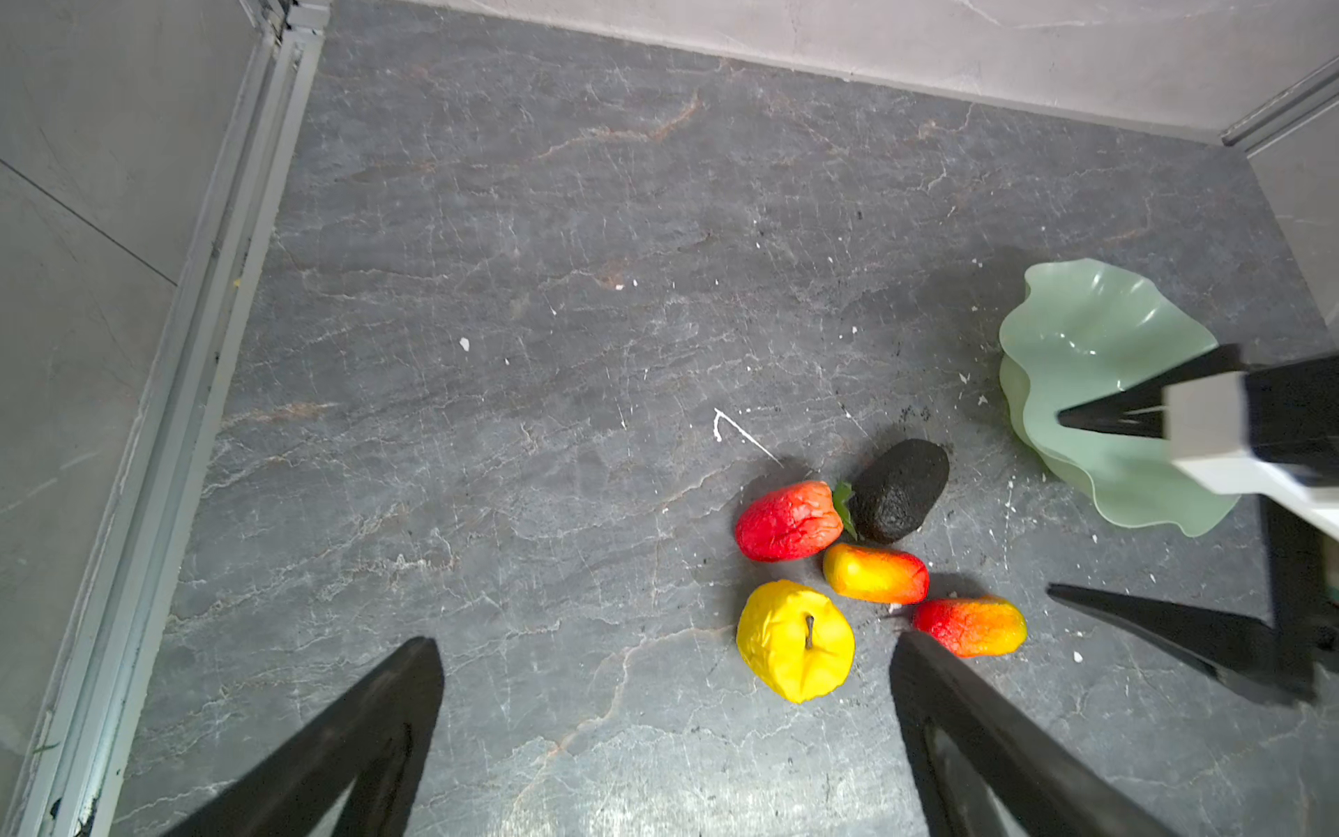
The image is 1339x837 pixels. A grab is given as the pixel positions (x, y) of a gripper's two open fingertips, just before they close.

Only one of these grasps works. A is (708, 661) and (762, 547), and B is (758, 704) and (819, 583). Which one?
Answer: B

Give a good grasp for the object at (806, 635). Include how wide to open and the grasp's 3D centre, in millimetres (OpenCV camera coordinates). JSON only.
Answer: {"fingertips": [[770, 710], [799, 570]], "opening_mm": 84, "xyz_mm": [78, 146, 314]}

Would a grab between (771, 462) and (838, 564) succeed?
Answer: Yes

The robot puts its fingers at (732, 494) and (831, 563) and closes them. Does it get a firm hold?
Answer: Yes

